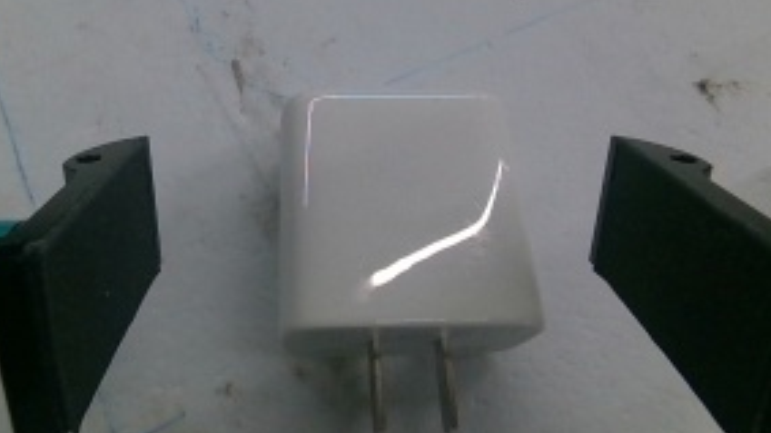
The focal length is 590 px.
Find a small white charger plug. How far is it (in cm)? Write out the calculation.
Location: (410, 235)
Edges: (279, 264), (532, 264)
Span in the image = 532 - 279 = 253 px
Physical span ≈ 4.6 cm
Depth = focal length · physical span / span in the image = 590 · 4.6 / 253 = 10.7 cm
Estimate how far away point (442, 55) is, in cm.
16.2
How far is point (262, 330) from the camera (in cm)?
12.5
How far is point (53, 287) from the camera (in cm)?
7.0
